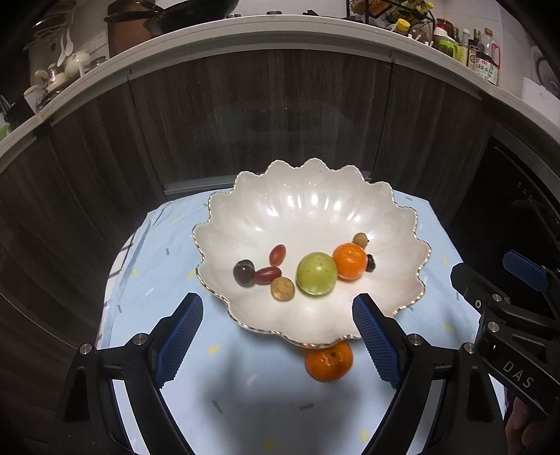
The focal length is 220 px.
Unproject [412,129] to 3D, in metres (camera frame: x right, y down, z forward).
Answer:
(0.356, -0.287, 0.431)

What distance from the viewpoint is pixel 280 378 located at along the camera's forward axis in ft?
0.626

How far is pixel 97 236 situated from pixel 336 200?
2.823 feet

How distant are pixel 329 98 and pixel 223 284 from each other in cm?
43.0

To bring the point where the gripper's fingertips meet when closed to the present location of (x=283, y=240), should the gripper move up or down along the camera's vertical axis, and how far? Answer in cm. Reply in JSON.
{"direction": "up", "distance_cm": 3.2}

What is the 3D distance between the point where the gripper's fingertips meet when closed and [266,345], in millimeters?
119

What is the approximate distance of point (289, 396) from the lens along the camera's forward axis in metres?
0.177

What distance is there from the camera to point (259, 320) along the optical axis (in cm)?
20.2

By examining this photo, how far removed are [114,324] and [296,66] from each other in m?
0.549

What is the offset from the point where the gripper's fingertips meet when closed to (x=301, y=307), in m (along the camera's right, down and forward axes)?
(0.029, 0.046, 0.110)

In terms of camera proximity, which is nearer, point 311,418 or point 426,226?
point 311,418

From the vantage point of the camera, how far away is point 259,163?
0.515 metres

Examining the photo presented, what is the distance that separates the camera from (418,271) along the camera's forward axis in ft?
0.680

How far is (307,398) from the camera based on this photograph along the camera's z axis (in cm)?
17.4

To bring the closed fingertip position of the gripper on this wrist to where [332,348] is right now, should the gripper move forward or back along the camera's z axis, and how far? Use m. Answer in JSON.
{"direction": "forward", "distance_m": 0.049}

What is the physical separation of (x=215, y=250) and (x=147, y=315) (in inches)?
5.08

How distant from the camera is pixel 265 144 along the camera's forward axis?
47.4 centimetres

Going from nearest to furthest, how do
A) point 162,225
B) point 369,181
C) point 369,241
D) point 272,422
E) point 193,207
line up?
point 272,422 < point 369,241 < point 162,225 < point 193,207 < point 369,181

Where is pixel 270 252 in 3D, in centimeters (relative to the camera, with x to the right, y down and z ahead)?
(-0.9, 1.8, 27.8)

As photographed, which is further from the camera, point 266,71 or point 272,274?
point 266,71

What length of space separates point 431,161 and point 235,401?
72.6 centimetres

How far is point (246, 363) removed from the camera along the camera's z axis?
201mm

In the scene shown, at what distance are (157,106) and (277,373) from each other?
1.797 ft

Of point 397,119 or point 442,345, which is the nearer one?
point 442,345

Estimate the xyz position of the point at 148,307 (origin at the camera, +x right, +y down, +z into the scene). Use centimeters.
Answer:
(-17.0, 9.1, 23.8)

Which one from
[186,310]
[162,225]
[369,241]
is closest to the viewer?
[186,310]

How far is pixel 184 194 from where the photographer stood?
1.816 feet
